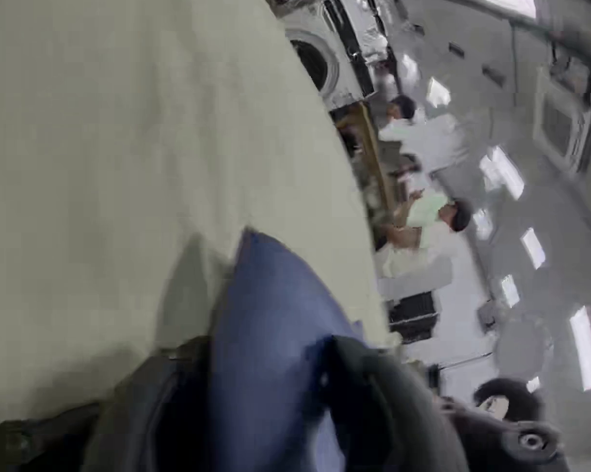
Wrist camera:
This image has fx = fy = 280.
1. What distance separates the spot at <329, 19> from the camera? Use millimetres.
That's 1021 mm.
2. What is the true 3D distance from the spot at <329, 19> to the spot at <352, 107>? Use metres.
I get 0.53 m.
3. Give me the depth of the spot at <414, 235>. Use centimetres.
It's 170 cm away.
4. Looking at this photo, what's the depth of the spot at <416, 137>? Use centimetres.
648 cm.
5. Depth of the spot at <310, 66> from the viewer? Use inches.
About 49 in from the camera.
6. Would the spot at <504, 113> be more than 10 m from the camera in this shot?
nope
